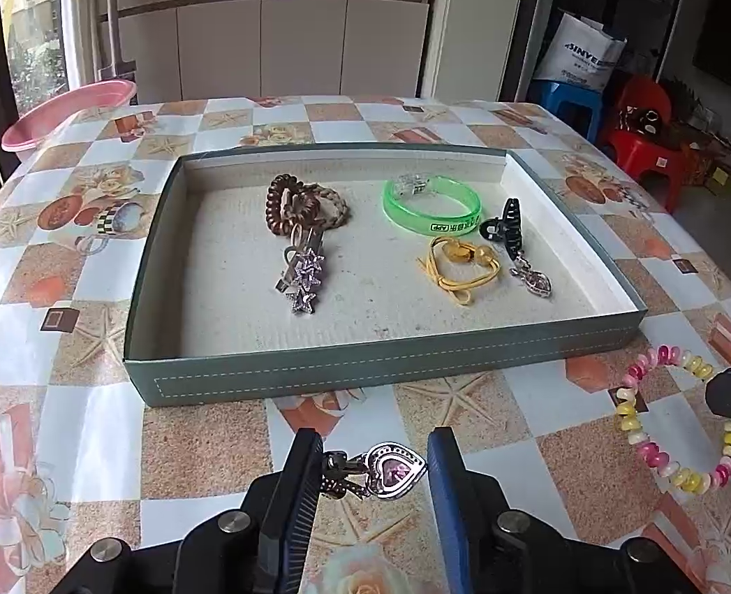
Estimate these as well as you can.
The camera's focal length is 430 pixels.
How far apart are the checkered counter at (43, 284) and the grey tray at (371, 369) in real space, point to point?

It's about 0.231 m.

From the camera's point of view, which is nearer: the star hair clip at (301, 280) or the heart-shaped pendant clip at (378, 470)?

Should be the heart-shaped pendant clip.

What's the distance to the checkered counter at (43, 284) from the camera position?

Estimated at 0.235 m.

Compute the depth of the surface at (266, 398) in camera coordinates.

Its depth is about 0.201 m.

